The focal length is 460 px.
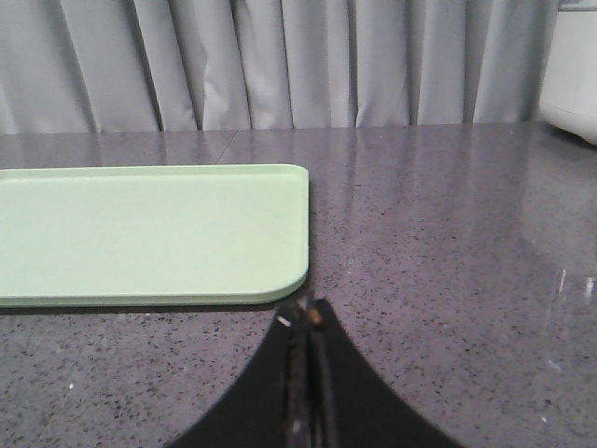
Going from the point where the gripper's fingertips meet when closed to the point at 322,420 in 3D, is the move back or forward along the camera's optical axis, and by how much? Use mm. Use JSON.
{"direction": "back", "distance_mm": 49}

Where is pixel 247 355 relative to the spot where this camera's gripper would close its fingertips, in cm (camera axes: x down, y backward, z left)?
(4.5, -13.2, 2.9)

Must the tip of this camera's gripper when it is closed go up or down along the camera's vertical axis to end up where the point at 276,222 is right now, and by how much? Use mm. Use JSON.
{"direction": "up", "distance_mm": 24}

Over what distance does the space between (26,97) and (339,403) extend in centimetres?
83.3

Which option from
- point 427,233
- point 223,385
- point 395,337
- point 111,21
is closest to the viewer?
point 223,385

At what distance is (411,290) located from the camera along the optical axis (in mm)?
299

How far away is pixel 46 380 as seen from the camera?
0.776 ft

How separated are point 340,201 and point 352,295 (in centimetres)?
16.7

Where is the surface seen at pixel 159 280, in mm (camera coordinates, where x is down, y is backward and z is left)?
(47, -320, 95)

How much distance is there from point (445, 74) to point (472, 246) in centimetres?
43.3

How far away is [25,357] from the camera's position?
0.253m

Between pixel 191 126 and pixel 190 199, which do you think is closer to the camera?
pixel 190 199

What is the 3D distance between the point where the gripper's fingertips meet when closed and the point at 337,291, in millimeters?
187

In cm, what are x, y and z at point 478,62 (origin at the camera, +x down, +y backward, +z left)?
(-22.8, -69.8, -27.5)

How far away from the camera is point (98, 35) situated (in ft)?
2.285

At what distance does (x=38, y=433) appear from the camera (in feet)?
0.674

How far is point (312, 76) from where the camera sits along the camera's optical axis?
71.1 cm

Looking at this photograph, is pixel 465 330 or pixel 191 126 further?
pixel 191 126

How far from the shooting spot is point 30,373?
0.791 feet

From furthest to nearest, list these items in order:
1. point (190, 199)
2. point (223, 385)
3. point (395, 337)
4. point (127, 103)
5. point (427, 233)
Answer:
1. point (127, 103)
2. point (190, 199)
3. point (427, 233)
4. point (395, 337)
5. point (223, 385)

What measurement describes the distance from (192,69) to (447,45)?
390mm

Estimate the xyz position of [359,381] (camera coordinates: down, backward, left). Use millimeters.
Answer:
(28, -78, -11)

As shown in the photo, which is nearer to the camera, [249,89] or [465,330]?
[465,330]

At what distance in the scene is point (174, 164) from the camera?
583mm

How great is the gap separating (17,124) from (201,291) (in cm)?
65.5

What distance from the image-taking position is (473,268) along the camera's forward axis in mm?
323

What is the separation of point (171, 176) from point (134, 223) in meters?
0.127
